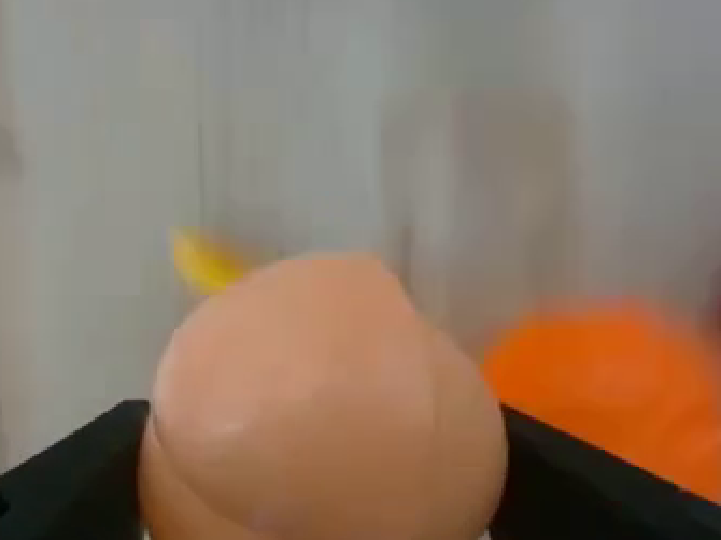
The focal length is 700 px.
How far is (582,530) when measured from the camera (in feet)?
0.266

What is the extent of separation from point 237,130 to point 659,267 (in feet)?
0.337

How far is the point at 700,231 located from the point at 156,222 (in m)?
0.126

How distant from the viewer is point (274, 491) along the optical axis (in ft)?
0.262

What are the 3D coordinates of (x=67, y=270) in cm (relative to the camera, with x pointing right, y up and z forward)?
(-7.3, 0.0, 16.4)

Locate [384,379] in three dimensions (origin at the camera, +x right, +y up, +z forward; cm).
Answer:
(0.2, -1.3, 8.3)

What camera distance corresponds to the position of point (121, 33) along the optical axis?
0.168m

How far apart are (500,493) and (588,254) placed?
9.0 cm

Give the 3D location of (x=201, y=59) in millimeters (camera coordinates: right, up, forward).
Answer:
(-39, 51, 168)

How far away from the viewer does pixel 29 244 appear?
6.46 inches

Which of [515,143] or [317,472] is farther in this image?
[515,143]

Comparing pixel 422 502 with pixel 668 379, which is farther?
pixel 668 379

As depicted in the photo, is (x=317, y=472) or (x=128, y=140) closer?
(x=317, y=472)

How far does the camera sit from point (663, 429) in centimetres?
13.5

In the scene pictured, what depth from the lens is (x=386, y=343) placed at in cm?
8.6

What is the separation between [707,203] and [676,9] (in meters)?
0.045

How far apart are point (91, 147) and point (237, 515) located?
0.116 metres

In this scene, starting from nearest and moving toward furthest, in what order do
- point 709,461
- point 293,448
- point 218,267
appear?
point 293,448, point 709,461, point 218,267

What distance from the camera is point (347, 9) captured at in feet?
0.560

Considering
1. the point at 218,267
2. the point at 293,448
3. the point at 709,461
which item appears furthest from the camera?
the point at 218,267

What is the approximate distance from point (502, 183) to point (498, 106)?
0.059 feet

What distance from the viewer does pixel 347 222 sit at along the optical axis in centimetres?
16.8

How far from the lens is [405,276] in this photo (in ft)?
0.554
